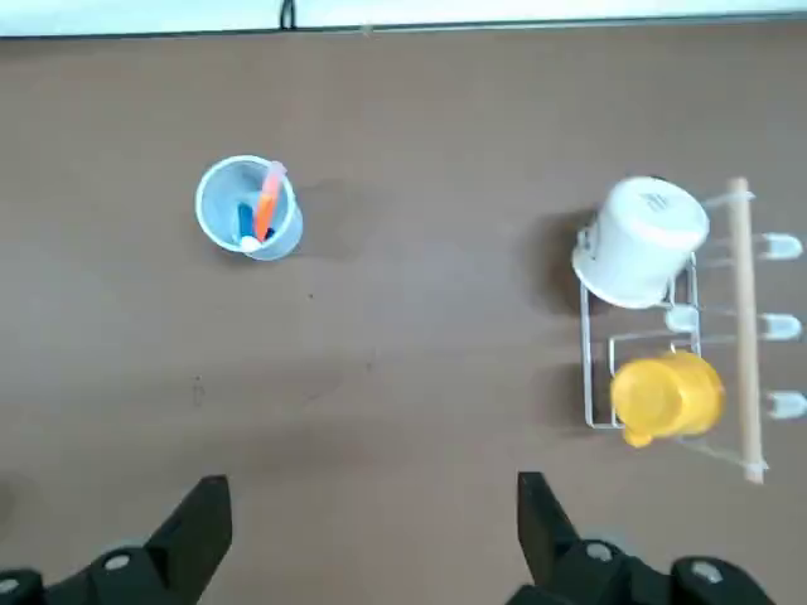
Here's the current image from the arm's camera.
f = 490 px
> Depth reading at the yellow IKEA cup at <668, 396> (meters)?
0.400 metres
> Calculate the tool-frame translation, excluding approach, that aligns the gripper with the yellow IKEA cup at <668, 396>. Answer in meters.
0.225 metres to the right and 0.049 metres down
